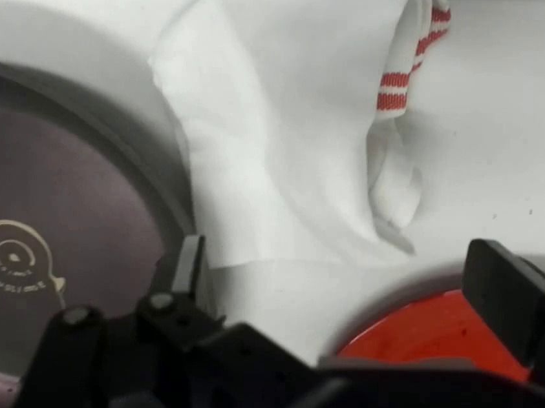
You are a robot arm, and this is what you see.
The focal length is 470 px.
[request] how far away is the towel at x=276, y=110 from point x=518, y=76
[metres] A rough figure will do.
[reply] Approximately 0.14 metres
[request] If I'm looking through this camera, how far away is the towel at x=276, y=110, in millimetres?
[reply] Approximately 296 millimetres
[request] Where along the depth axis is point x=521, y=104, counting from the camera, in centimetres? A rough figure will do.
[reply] Approximately 28 centimetres
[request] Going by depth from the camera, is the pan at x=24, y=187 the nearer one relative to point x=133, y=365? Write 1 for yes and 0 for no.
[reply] 0
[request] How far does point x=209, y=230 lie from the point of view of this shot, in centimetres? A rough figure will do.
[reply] Approximately 32 centimetres
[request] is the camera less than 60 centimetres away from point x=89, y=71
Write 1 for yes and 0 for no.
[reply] 1
